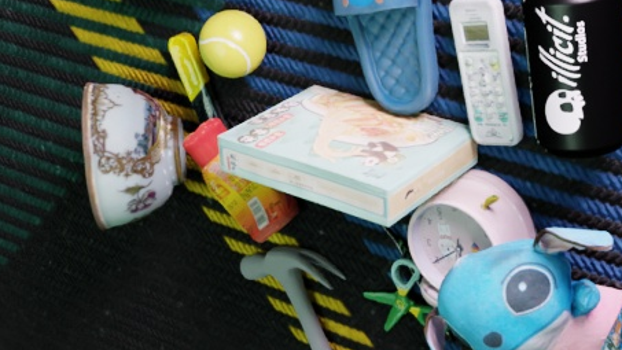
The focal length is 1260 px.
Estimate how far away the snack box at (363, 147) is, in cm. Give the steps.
Edges: (236, 125), (451, 183)
Physical size ≈ 20.4 cm
Size in the image = √((451 - 236)² + (183 - 125)²) = 223 px
Depth = focal length × physical size / size in the image = 1260 × 20.4 / 223 = 115.3 cm
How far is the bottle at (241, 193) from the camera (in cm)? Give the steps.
Edges: (192, 131), (282, 228)
Physical size ≈ 13.7 cm
Size in the image = √((282 - 192)² + (228 - 131)²) = 132 px
Depth = focal length × physical size / size in the image = 1260 × 13.7 / 132 = 130.8 cm
